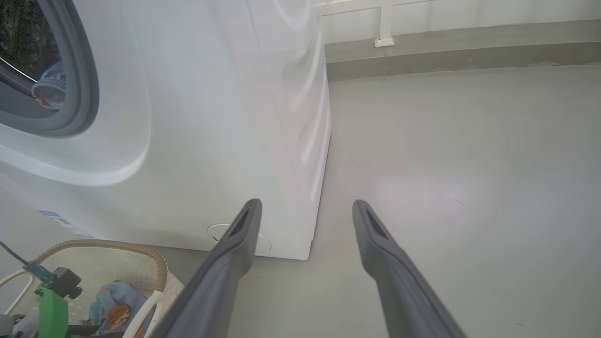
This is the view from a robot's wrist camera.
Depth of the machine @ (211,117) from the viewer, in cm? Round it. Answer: 20 cm.
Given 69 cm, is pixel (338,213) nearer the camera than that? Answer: Yes.
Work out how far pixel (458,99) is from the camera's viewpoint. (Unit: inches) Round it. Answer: 27 in.
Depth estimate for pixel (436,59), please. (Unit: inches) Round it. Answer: 32 in.
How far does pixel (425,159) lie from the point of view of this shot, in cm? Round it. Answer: 55 cm.
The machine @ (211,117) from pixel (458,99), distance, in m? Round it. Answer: 0.77 m.
